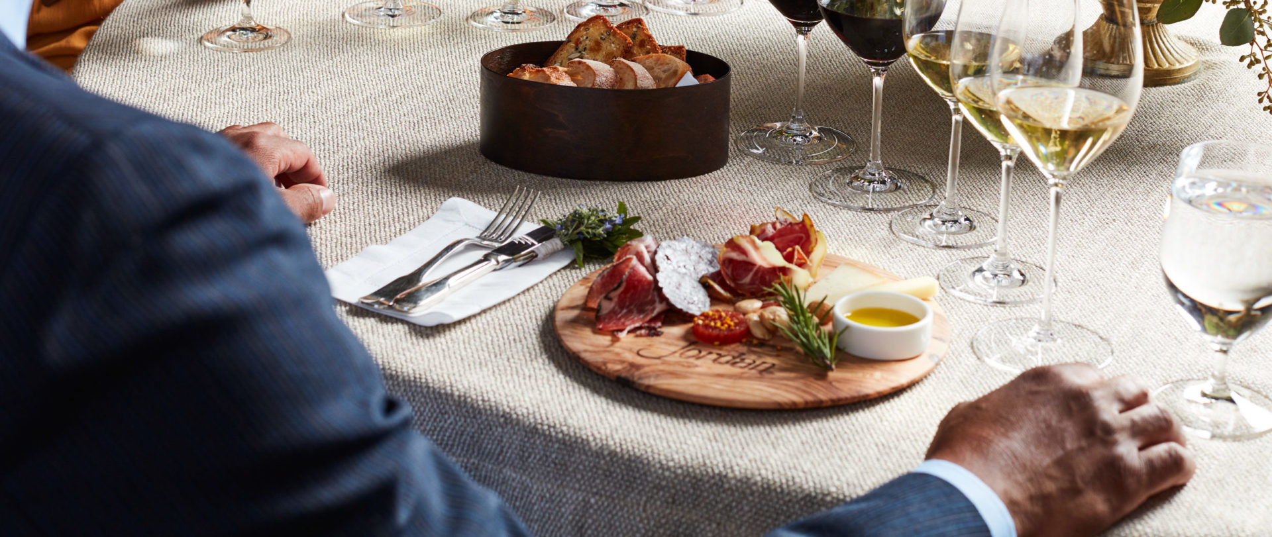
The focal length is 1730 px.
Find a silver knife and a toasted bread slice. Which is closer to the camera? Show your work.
Silver knife: at (479, 269), depth ≈ 124.8 cm
Toasted bread slice: at (591, 44), depth ≈ 152.1 cm
Compare the depths: 124.8 < 152.1
Closer to the camera: silver knife
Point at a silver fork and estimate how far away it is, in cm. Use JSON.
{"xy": [483, 240], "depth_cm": 129.3}
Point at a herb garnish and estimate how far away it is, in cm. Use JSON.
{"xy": [595, 230], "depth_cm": 128.8}
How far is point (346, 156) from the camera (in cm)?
149.5
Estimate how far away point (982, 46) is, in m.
1.146
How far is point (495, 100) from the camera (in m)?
1.448
